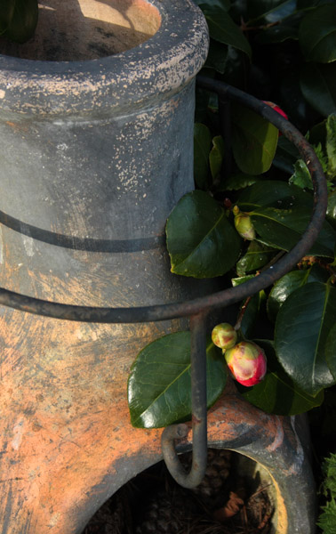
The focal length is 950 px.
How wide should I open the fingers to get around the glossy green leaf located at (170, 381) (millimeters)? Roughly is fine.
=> 66
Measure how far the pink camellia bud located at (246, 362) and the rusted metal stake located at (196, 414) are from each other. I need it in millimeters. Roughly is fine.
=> 78
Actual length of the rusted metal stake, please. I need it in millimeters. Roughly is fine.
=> 129
